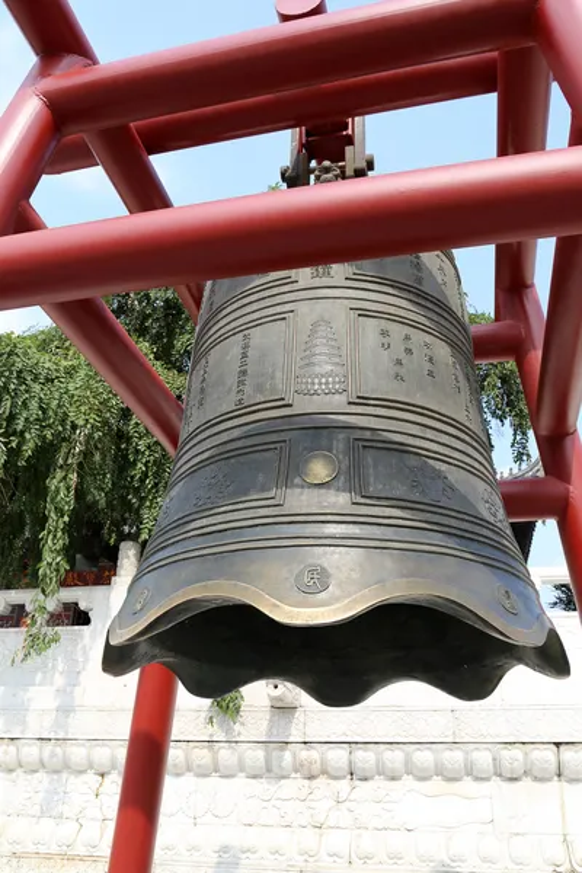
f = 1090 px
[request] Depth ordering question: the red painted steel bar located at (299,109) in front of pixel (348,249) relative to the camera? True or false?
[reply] False.
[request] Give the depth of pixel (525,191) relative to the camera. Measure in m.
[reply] 3.28
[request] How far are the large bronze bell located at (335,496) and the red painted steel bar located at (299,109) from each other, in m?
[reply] 1.73
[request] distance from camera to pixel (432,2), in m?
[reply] 3.70
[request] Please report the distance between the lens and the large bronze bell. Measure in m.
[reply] 3.47
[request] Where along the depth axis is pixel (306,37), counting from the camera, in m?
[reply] 3.78
